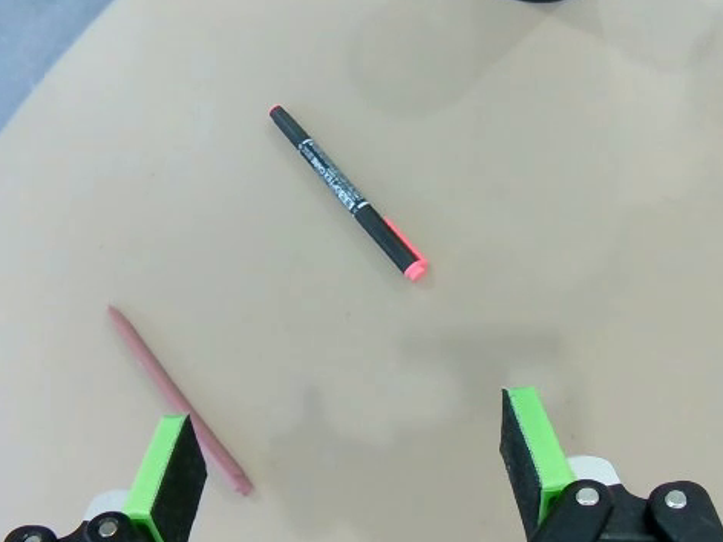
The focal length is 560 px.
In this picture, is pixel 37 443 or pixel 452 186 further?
pixel 37 443

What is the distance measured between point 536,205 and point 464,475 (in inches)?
5.66

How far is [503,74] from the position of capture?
303mm

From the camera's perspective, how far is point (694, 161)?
0.269 metres

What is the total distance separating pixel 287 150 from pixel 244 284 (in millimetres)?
83

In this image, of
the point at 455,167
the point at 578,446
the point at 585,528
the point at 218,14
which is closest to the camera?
the point at 585,528

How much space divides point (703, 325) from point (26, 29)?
2.353 meters

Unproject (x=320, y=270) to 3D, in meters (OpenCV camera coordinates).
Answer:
(-0.022, 0.000, 0.302)

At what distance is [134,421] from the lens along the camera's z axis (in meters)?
0.307

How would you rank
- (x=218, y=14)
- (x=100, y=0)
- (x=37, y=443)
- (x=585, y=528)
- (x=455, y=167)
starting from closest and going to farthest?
(x=585, y=528) < (x=455, y=167) < (x=37, y=443) < (x=218, y=14) < (x=100, y=0)

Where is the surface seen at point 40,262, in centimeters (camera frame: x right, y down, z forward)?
(-22.6, -0.5, 34.8)

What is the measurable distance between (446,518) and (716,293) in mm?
183

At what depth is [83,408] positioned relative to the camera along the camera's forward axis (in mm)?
317

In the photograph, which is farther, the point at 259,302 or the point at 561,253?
the point at 259,302

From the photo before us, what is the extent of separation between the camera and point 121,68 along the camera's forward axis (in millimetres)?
368

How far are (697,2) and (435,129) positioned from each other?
201 mm

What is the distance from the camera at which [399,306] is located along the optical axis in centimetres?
28.9

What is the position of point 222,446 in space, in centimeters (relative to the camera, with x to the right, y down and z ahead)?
(-7.6, 9.8, 29.2)

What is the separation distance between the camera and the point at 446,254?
289 mm

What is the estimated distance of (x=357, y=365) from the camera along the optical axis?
28.7cm

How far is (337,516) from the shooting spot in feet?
0.891

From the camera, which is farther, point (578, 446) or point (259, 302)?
point (259, 302)

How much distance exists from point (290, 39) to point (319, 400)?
22.7 cm
